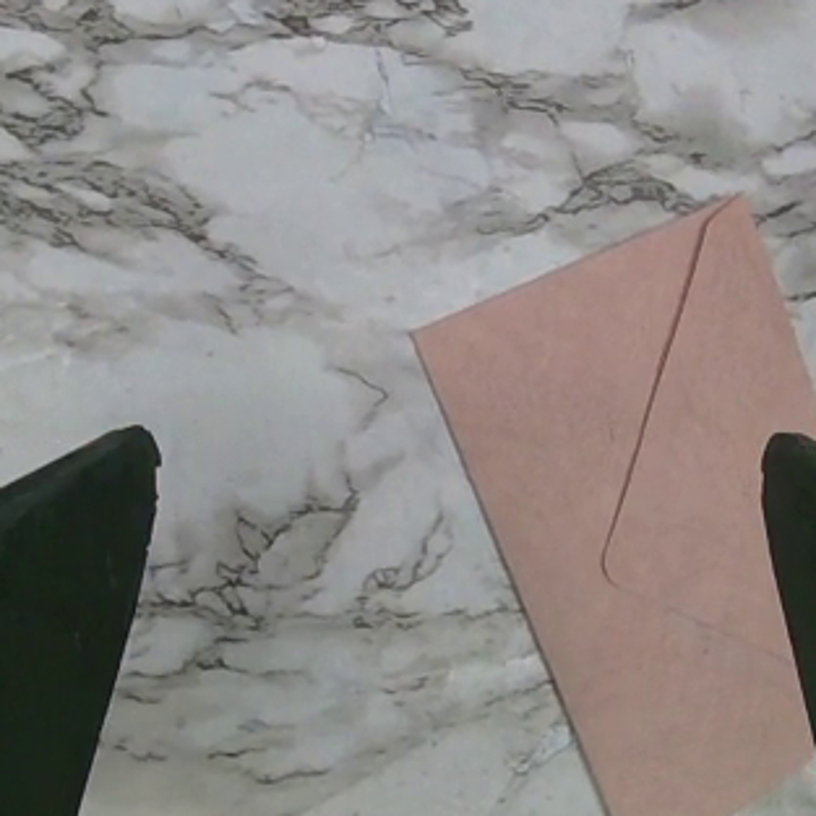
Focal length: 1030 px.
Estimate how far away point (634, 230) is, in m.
0.29
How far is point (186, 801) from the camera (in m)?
0.24
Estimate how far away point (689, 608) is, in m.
0.29
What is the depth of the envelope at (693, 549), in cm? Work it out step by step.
Real span ≈ 16.4 cm
Edges: (577, 264), (786, 776)
Span in the image = √((786 - 577)² + (776 - 264)²) = 553 px
Depth = focal length × real span / span in the image = 1030 × 16.4 / 553 = 30.5 cm
